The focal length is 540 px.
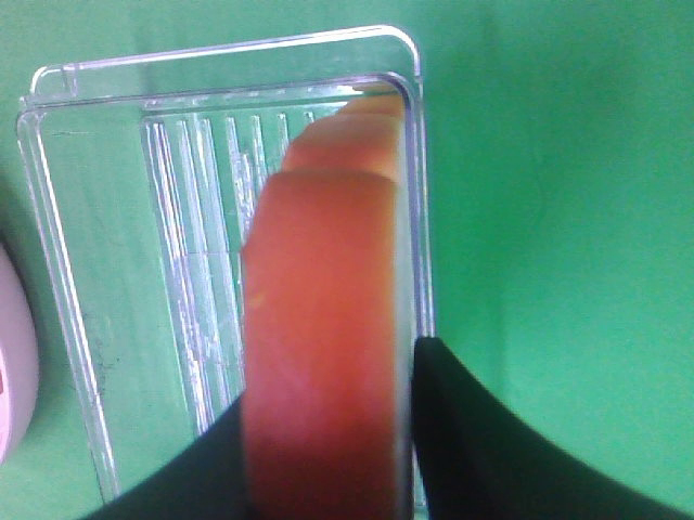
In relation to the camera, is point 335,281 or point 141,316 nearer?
point 335,281

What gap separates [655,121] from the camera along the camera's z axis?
0.540ft

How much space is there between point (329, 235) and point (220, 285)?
0.174m

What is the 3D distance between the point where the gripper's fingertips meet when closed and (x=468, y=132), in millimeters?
101

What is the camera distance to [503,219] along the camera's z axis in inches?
7.37

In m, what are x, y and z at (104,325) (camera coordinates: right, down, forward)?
(-0.116, 0.040, 0.262)

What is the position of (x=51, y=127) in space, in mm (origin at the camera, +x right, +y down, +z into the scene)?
(-129, -50, 239)

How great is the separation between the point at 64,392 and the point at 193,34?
19.8cm

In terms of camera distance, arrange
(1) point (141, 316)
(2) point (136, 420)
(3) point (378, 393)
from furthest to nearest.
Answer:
(2) point (136, 420) > (1) point (141, 316) > (3) point (378, 393)

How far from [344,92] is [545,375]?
0.125 m

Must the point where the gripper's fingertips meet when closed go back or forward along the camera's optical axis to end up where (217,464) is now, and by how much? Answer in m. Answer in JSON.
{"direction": "back", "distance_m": 0.046}

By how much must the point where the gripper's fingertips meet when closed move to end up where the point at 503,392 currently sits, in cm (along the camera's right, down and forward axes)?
(5.9, 2.6, 8.5)

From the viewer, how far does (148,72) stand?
0.216 m

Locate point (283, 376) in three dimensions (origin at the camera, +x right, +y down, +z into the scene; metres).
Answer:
(-0.008, 0.017, 0.067)

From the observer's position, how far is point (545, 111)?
17.3 centimetres

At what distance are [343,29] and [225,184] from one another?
0.076 metres

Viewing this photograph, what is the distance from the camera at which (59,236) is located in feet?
0.839

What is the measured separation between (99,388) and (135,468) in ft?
0.155

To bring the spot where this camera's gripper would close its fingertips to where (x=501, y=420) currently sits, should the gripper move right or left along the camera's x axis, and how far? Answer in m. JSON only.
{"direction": "right", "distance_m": 0.023}

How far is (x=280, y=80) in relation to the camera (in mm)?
199

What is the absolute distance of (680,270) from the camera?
0.173 m

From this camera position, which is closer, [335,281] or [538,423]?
[335,281]

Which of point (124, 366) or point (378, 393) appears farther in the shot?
point (124, 366)

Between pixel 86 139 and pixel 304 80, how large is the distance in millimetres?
104

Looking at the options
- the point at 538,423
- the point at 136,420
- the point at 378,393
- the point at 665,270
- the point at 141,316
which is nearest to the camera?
the point at 378,393

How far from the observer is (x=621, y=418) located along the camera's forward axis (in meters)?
0.193

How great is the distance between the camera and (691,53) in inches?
6.17
